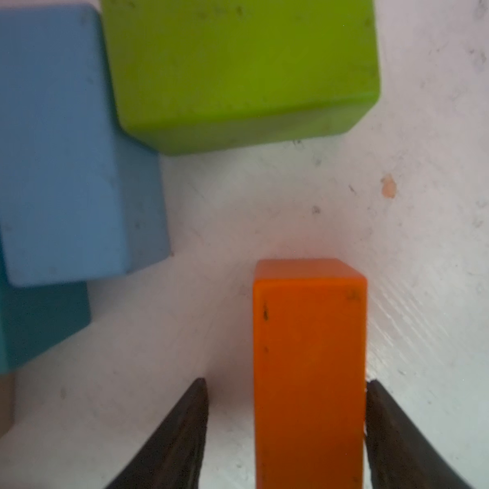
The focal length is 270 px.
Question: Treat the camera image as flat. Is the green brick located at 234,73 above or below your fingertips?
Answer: above

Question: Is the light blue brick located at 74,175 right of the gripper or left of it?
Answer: left

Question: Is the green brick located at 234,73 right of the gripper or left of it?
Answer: left

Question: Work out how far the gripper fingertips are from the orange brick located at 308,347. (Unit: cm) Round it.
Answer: 4

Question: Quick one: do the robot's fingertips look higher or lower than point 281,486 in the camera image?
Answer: higher

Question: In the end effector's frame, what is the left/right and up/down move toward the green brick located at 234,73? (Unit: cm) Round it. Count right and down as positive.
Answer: (-1, -9)

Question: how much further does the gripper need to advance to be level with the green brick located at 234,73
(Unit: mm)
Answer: 8

